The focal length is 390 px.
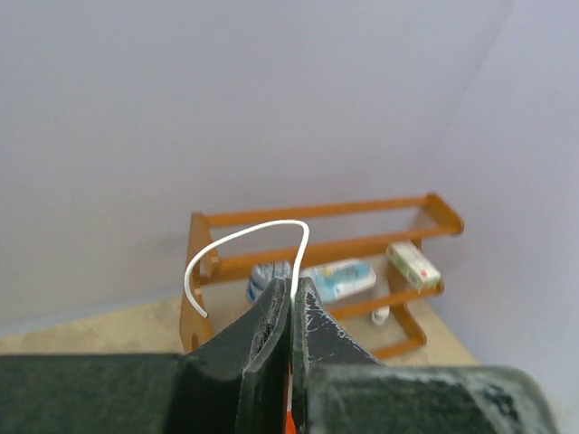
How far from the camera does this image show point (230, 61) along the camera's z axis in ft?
1.820

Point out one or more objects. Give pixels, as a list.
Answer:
- white cable (242,232)

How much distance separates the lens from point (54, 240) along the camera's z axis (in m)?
0.614

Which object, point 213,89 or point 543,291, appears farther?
point 543,291

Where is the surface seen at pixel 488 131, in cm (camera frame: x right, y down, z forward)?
(43.7, -18.8, 82.6)

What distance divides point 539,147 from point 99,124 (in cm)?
77.8

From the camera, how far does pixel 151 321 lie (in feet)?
2.499

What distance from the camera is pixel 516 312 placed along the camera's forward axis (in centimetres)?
81.3

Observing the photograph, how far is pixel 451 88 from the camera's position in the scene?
2.667 ft

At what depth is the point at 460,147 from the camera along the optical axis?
0.888m

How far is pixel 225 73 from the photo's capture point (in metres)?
0.564

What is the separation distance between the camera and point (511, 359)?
83.1 centimetres

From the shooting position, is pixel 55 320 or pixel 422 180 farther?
pixel 422 180

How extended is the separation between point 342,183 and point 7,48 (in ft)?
1.964

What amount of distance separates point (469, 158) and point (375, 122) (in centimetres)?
26.8

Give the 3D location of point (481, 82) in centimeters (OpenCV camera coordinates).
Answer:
(42.2, -29.5, 82.5)

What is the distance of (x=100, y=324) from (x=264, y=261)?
38.8 cm

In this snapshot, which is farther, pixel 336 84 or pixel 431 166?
pixel 431 166
